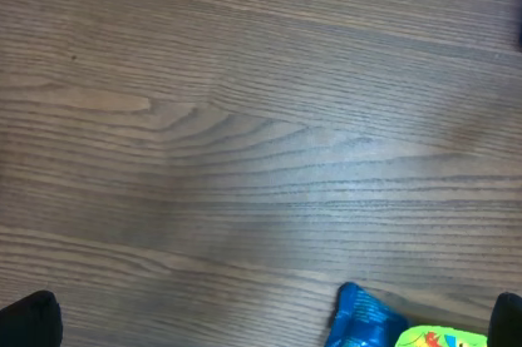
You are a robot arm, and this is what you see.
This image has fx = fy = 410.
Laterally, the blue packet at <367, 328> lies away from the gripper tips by 7 cm right.
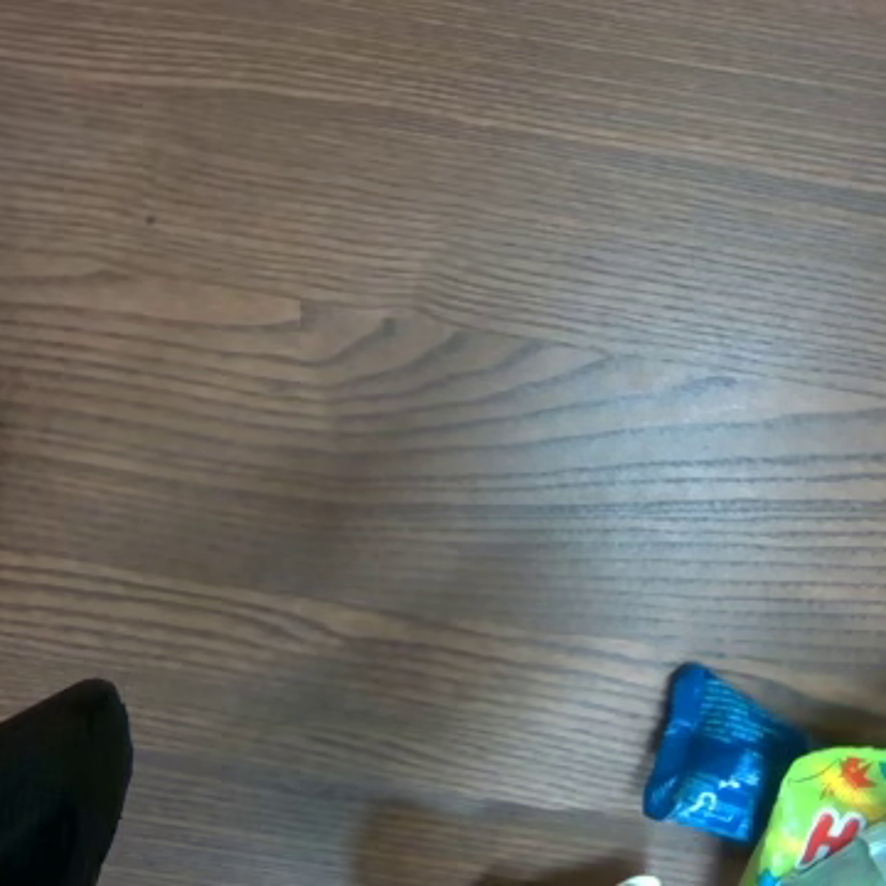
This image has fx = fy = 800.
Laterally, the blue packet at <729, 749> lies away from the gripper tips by 8 cm right.
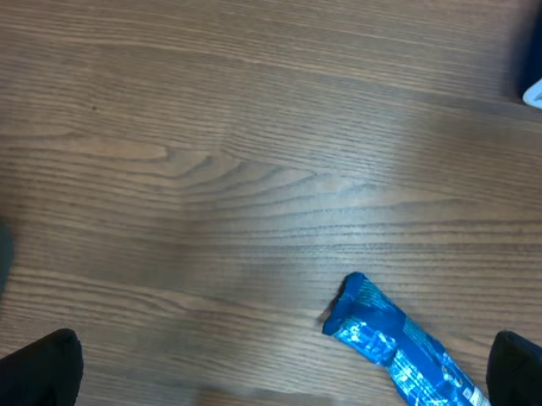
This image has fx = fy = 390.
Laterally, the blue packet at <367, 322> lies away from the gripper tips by 7 cm right.
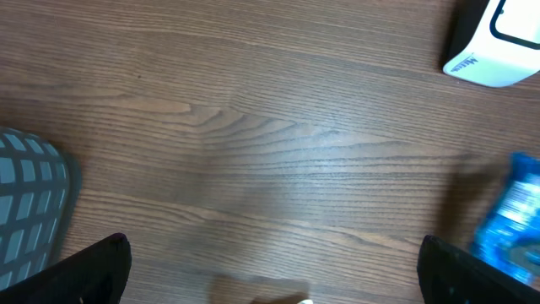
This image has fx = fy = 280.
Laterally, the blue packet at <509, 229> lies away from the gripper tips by 24 cm right.
